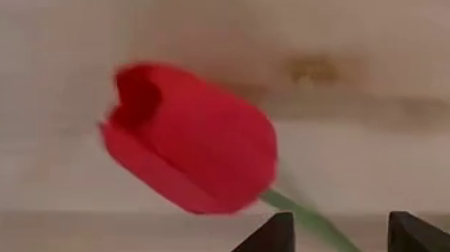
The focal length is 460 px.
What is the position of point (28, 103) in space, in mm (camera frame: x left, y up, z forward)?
(55, 6, 142)

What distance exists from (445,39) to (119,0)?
0.10 m

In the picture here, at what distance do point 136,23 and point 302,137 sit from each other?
0.06 m

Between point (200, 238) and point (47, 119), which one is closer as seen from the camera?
point (47, 119)

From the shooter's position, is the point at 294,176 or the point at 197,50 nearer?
the point at 197,50

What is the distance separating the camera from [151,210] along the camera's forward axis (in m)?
0.16

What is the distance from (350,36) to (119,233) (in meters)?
0.10

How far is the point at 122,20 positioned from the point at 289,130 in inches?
2.32

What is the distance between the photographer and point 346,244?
17.1cm

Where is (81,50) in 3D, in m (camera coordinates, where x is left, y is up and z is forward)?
(0.038, 0.021, 0.134)

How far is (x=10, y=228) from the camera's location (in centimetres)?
16.3

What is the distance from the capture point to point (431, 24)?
131mm

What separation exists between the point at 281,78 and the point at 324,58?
0.01 metres

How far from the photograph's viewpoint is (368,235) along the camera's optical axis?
170mm

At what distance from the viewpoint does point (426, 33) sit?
0.13 metres

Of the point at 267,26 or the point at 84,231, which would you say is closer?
the point at 267,26

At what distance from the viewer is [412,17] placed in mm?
130

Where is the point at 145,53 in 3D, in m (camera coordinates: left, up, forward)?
(0.021, 0.020, 0.135)

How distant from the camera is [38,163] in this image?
0.15m

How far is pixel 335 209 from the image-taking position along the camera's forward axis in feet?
0.54
